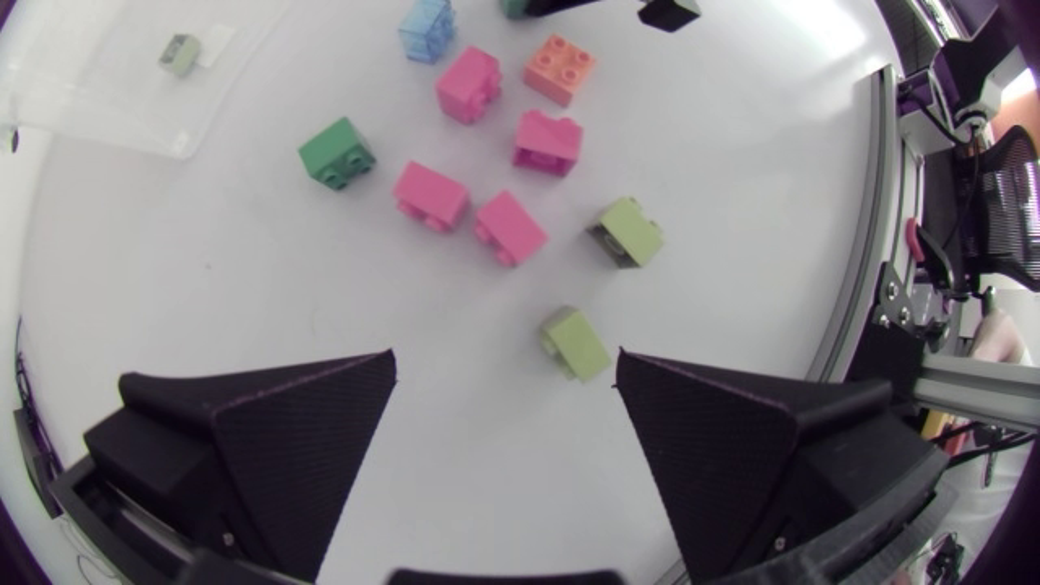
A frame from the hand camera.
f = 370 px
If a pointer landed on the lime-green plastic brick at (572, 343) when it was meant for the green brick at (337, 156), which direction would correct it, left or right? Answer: left
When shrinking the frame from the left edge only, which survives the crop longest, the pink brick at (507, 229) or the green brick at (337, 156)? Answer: the pink brick
